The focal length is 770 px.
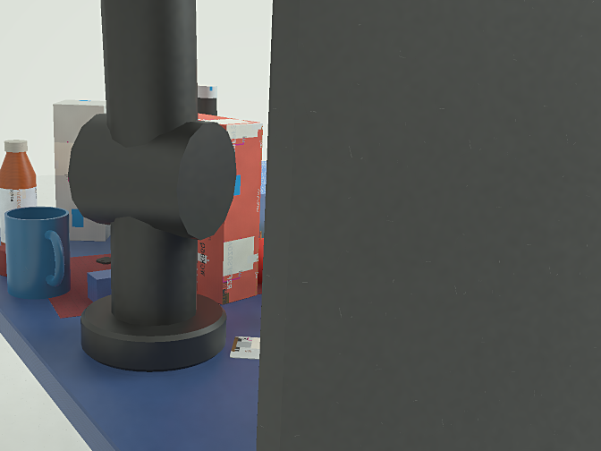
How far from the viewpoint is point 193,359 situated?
2.342 feet

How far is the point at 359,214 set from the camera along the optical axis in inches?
13.96

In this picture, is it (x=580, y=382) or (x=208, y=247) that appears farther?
(x=208, y=247)

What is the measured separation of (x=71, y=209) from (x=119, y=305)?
0.433m

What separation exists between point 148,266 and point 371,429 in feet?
1.202

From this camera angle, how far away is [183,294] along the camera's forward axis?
0.729 m

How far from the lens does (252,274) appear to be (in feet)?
2.997

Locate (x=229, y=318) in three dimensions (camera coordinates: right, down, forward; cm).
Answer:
(-7.8, 10.2, 84.9)

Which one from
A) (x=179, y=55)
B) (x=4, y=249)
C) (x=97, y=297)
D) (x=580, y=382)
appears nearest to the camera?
(x=580, y=382)

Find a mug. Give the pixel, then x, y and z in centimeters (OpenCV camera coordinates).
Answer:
(38, 251), at (-29.7, 3.0, 86.2)

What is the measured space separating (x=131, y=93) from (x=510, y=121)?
1.225ft

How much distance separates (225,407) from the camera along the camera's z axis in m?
0.644

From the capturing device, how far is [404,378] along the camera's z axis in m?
0.396

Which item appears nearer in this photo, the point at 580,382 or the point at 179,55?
the point at 580,382

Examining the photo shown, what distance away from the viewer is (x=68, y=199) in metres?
1.112

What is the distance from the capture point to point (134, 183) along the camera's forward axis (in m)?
0.673

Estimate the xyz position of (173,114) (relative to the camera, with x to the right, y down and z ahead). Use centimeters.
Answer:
(-11.3, -9.8, 67.8)

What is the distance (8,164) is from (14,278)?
217 mm
